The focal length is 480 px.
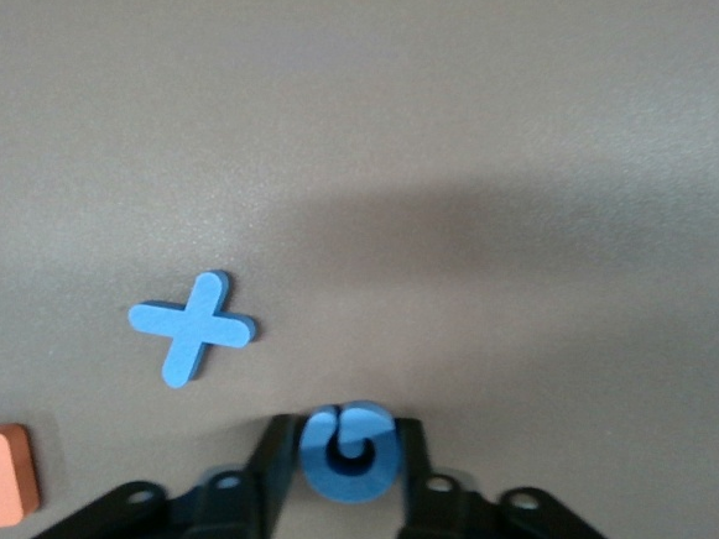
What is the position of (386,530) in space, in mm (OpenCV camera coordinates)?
(9, 88, 158)

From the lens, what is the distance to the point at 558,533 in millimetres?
96

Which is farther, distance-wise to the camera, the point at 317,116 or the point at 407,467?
the point at 317,116

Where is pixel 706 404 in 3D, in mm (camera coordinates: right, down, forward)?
(112, 44, 150)

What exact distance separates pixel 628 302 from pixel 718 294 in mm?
29

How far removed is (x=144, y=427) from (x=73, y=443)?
0.025m

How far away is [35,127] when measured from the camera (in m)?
0.153

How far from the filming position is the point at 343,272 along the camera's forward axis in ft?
0.499

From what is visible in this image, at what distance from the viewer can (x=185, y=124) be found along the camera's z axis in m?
0.151

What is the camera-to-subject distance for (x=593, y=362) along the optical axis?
0.150m

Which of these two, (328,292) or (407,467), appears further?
(328,292)

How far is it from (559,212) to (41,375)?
0.576 feet

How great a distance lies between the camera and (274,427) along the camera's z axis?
151 millimetres

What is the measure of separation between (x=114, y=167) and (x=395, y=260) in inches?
3.66

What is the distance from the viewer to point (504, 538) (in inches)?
4.03

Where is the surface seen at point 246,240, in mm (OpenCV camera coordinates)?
(-35, -9, 153)

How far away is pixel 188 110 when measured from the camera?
0.493 feet

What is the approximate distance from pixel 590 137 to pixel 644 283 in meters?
0.049

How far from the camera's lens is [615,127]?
145mm

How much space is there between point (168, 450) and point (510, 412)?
11.3 centimetres
